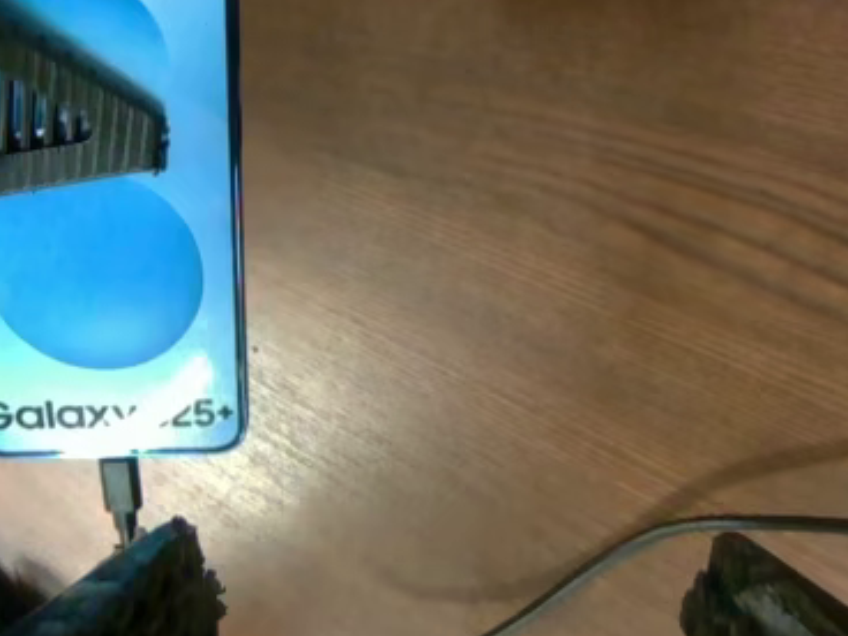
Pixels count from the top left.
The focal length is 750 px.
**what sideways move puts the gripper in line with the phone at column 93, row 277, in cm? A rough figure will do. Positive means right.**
-10

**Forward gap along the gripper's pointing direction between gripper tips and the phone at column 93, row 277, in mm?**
109

